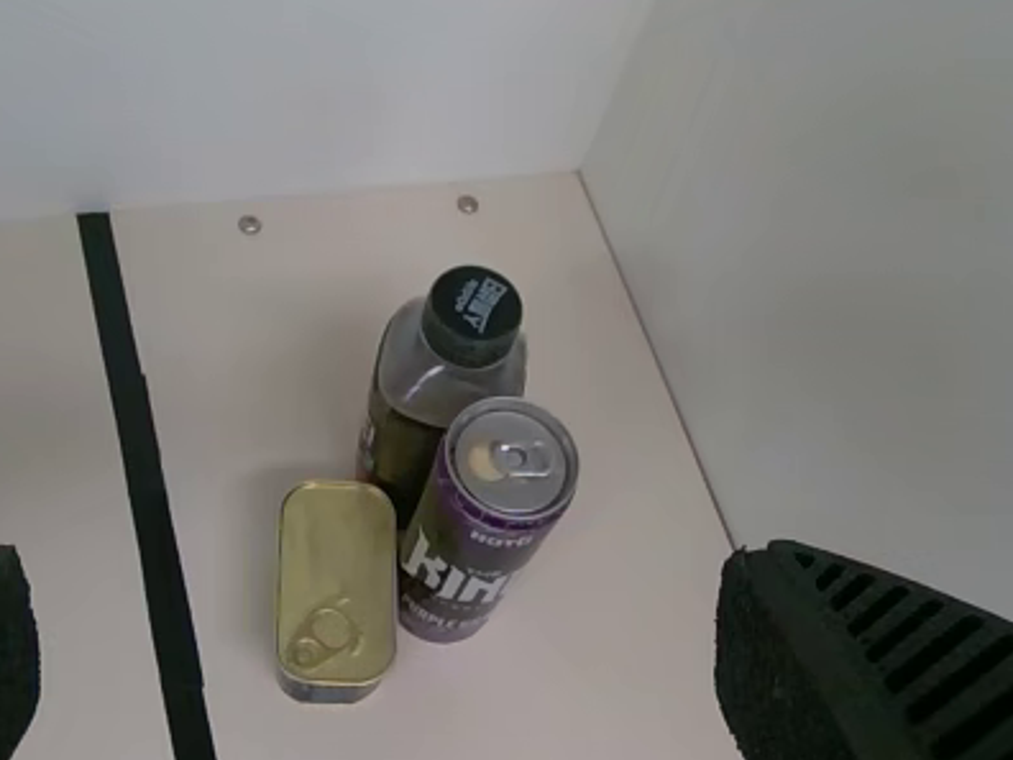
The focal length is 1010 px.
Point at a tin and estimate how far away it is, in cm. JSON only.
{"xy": [336, 587], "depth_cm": 47.1}
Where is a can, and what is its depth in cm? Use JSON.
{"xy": [484, 523], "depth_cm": 39.3}
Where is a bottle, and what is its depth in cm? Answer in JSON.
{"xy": [436, 382], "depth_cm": 42.7}
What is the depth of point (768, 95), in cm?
48.7
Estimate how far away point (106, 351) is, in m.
0.552
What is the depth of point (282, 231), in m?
0.610
